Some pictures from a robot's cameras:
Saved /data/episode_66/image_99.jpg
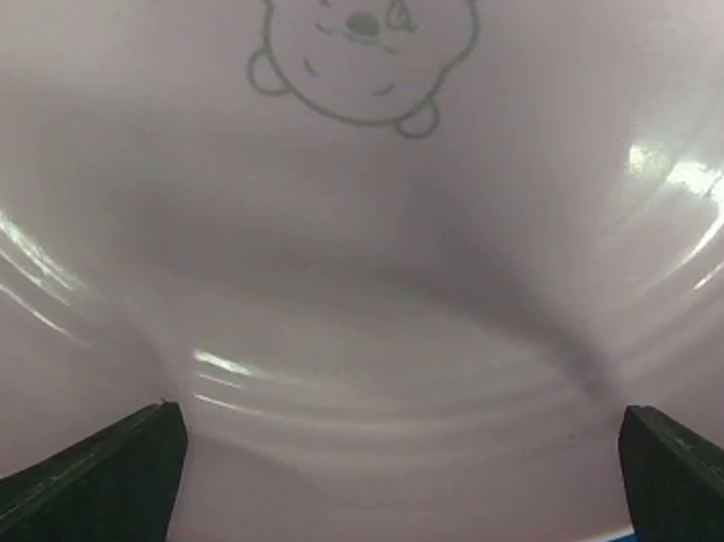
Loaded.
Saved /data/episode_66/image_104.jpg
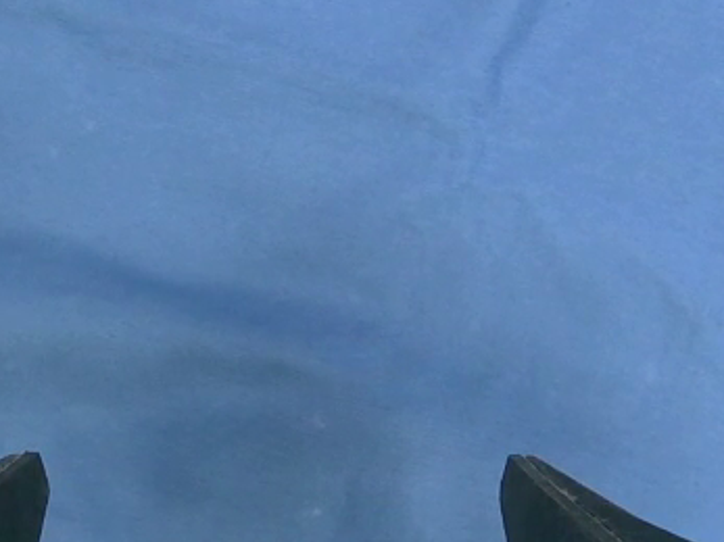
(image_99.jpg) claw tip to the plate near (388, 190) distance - 4 cm
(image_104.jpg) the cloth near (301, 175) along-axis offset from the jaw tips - 9 cm
